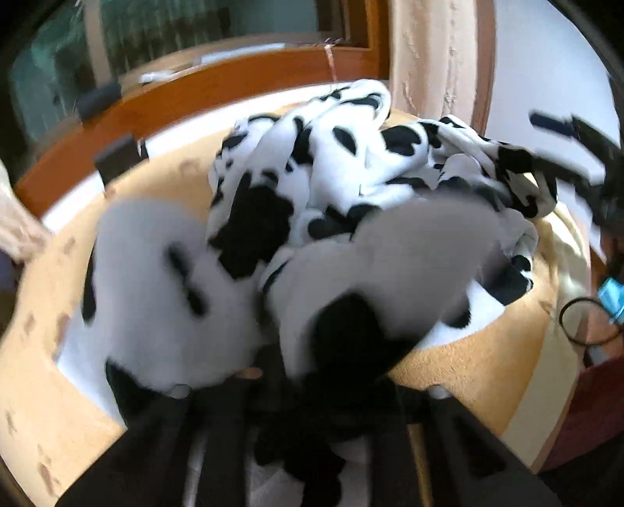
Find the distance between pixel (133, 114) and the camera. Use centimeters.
34.8 cm
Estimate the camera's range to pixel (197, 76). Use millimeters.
380 mm
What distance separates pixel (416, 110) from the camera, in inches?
24.5 in
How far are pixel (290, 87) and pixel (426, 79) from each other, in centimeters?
44.3 cm
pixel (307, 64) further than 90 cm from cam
no
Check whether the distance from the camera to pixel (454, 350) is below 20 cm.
yes
